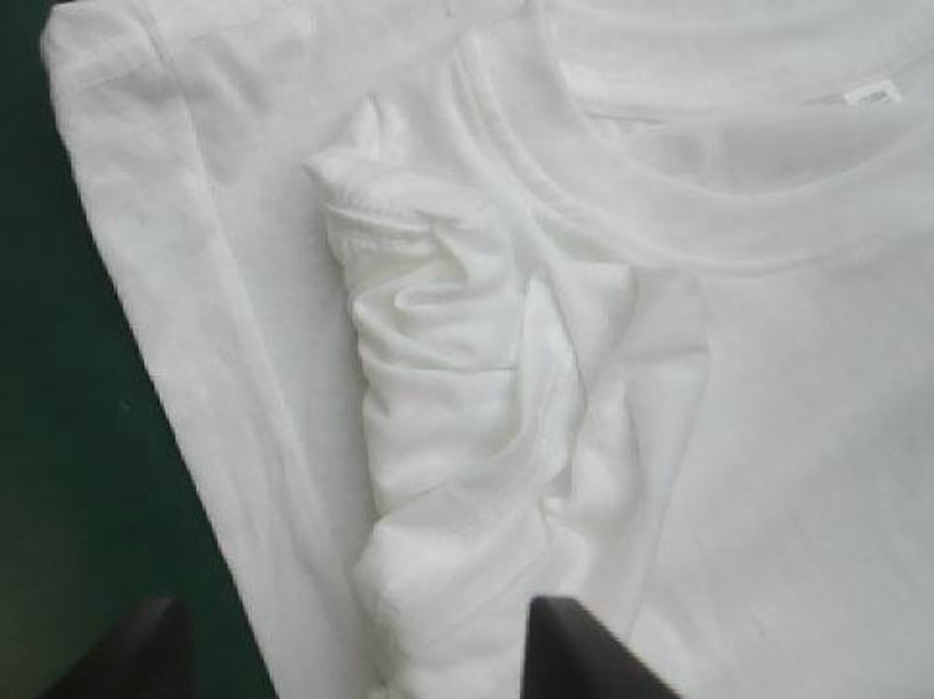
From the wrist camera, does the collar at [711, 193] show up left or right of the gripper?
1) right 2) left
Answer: 1
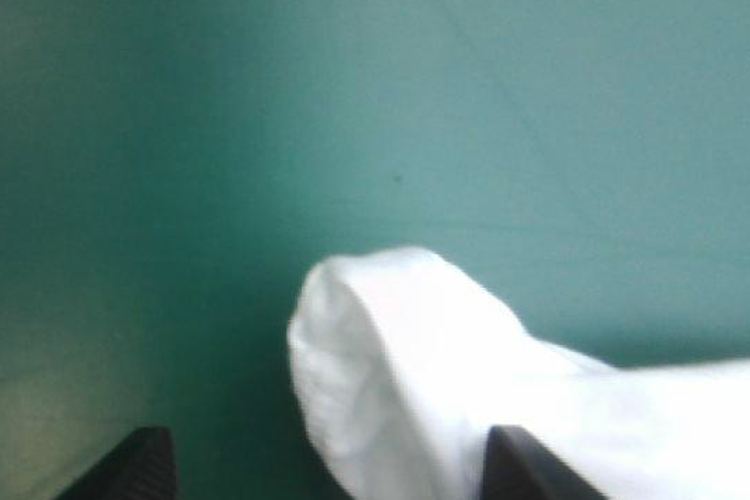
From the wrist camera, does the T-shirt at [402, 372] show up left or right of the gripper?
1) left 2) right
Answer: 2
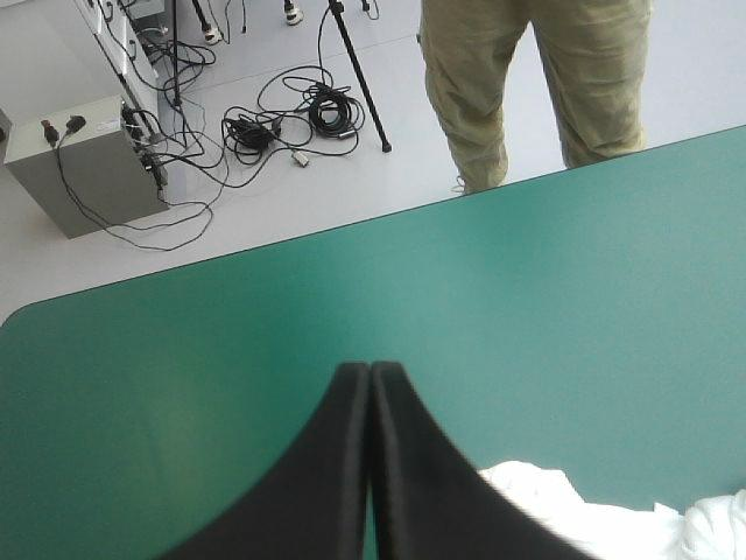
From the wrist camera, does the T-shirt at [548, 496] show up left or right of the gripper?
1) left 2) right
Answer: 2
